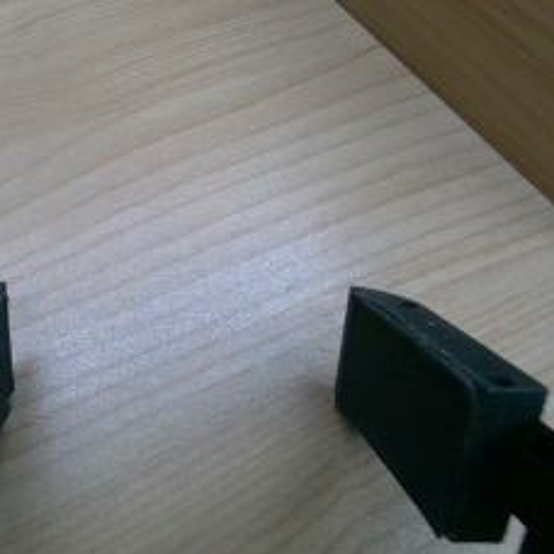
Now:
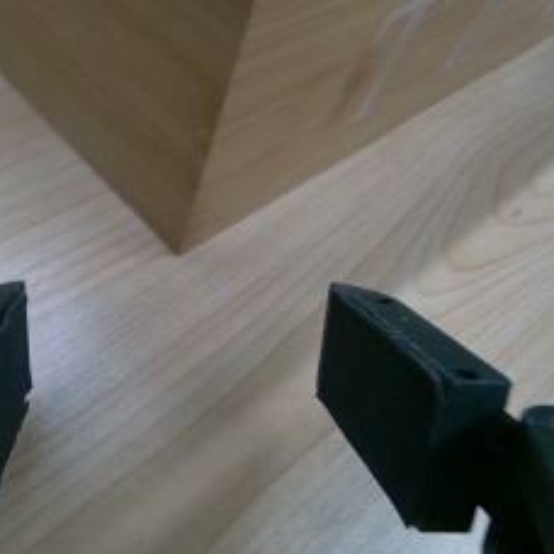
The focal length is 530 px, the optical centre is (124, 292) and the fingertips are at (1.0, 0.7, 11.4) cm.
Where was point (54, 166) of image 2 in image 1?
[437, 130]
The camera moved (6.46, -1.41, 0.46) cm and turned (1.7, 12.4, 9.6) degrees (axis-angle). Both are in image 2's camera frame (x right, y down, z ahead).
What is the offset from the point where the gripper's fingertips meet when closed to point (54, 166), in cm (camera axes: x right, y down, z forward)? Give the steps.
In image 1: (437, 130)
Lens distortion: small
Corrected for the turn = (437, 130) rotated by (-1.7, -12.4, -9.6) degrees = (270, 125)
Parallax in x = 270 − 54 = 216 px
Pixels from centre = 270 − 124 = 146 px
Depth = (focal length × move right − pixels from centre × move ahead) ÷ parallax = (530 × 6.46 − 146 × 0.46) ÷ 216 = (3423.8 − 67.16) ÷ 216 = 3356.64 ÷ 216 = 15.5 cm
Right of the camera = (x − centre x) × depth ÷ focal length = (54 − 124) × 15.5 ÷ 530 = -2.0 cm
Down from the camera = (y − centre y) × depth ÷ focal length = (166 − 292) × 15.5 ÷ 530 = -3.7 cm
Offset = (right, down, depth) − fingertips = (-2.0, -3.7, 15.5) − (1.0, 0.7, 11.4) = (-3.0, -4.4, 4.1) cm
Is that point where the fingertips would close? no
